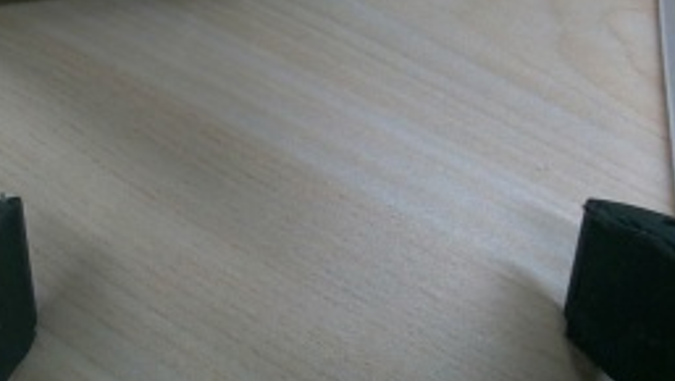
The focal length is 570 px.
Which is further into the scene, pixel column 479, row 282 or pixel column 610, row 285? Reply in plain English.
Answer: Of the two, pixel column 479, row 282 and pixel column 610, row 285, the farther is pixel column 479, row 282.
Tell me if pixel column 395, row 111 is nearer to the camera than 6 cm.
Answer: No
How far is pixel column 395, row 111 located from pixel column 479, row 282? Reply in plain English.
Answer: The segment joining pixel column 395, row 111 and pixel column 479, row 282 has a length of 3.8 cm.
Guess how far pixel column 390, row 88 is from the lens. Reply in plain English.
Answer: The camera is separated from pixel column 390, row 88 by 12.3 cm.
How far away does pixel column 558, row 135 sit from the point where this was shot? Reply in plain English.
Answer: Pixel column 558, row 135 lies at roughly 12.3 cm from the camera.
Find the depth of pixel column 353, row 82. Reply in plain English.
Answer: The depth of pixel column 353, row 82 is 12.2 cm.
